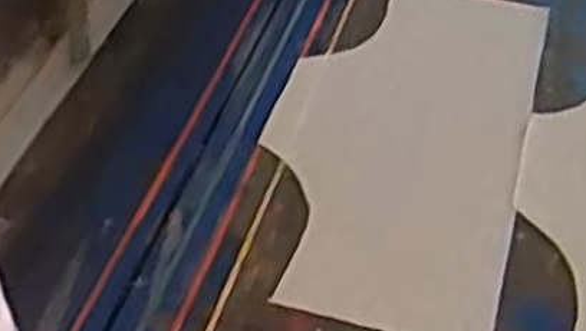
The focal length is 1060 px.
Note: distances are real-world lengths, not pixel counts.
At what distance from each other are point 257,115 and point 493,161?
0.146 metres

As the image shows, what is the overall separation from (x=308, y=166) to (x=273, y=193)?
0.030 metres

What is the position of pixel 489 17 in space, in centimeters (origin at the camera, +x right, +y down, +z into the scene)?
(13.7, -10.3, 73.2)

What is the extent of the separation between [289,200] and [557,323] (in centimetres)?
16.3

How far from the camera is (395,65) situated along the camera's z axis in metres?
0.694

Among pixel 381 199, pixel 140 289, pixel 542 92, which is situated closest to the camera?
pixel 140 289

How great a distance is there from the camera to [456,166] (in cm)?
62.0

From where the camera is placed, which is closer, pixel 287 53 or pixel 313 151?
pixel 313 151

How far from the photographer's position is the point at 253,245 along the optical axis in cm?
56.7

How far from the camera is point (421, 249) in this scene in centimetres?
57.4

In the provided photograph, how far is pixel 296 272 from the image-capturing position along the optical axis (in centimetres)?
55.3

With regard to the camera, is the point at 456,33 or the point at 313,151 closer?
the point at 313,151

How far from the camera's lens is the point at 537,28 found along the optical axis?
72.1cm

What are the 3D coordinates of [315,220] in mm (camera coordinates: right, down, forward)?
(12, 31, 588)

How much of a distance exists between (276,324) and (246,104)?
182 mm

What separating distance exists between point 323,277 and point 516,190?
0.131m

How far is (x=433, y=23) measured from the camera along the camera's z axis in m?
0.729

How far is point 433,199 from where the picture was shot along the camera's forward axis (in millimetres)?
601

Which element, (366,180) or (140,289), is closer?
(140,289)

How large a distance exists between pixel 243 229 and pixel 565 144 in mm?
202

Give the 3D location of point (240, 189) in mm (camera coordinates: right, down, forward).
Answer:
(-29, 13, 604)

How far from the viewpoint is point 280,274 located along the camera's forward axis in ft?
1.817

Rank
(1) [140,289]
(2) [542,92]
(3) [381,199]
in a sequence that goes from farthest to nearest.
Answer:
(2) [542,92], (3) [381,199], (1) [140,289]
